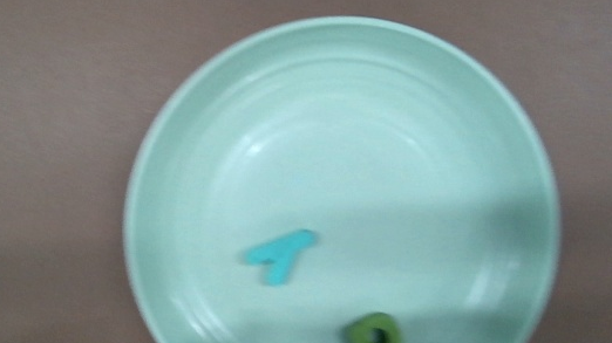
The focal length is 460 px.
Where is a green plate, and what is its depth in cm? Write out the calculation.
Position in the image: (354, 131)
Opposite edges: (134, 293), (546, 158)
Size in pixels = √((546 − 134)² + (293 − 158)²) = 434 px
Real size ≈ 19.9 cm
Distance = focal length × real size ÷ size in pixels = 460 × 19.9 ÷ 434 = 21.1 cm
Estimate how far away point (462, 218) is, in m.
0.23
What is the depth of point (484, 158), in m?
0.22
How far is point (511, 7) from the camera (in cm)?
22.2
